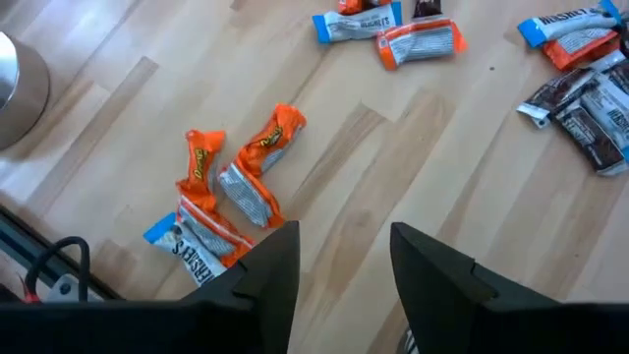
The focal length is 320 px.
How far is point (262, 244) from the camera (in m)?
0.084
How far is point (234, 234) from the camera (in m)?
0.285
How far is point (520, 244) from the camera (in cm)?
28.8
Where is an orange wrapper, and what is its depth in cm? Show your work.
Location: (267, 146)
Opposite edges: (247, 215), (269, 119)
Apparent size = sqrt((269 - 247)^2 + (215 - 119)^2) = 98 px
Physical size: about 9.5 cm
Distance = focal length * physical size / apparent size = 320 * 9.5 / 98 = 31.0 cm
